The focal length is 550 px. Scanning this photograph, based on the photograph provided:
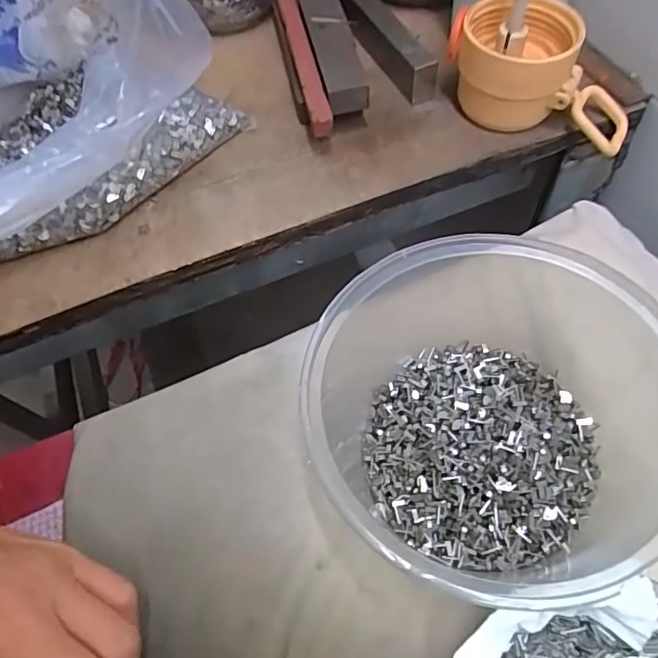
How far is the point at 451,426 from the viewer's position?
23.7 cm

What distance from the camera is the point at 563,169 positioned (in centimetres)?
33.9

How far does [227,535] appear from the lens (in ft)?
0.792

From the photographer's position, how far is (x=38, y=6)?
30.8cm

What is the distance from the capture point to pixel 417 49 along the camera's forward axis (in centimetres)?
33.8

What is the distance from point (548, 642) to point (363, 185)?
0.784 feet

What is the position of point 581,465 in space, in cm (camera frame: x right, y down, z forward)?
(10.9, 5.9, 23.1)

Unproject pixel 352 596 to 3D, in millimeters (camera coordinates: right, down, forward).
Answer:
(10, 111, 222)

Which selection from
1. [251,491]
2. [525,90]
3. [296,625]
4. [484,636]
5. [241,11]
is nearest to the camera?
[484,636]

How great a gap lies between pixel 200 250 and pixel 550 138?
8.40 inches

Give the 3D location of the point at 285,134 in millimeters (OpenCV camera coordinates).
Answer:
(-26, -120, 343)

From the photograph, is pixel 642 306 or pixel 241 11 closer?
pixel 642 306

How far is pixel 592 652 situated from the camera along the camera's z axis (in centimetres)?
19.5

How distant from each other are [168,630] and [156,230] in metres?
0.200

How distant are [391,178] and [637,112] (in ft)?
0.525

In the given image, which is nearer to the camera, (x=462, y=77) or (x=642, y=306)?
(x=642, y=306)

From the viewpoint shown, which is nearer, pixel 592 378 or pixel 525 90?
pixel 592 378

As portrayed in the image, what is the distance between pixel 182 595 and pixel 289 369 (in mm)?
115

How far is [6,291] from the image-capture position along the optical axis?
290mm

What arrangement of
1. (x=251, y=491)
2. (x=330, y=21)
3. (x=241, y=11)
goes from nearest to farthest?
(x=251, y=491)
(x=330, y=21)
(x=241, y=11)

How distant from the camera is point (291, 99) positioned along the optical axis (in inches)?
13.82

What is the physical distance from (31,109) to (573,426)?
367 mm

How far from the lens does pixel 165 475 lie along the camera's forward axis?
0.855ft
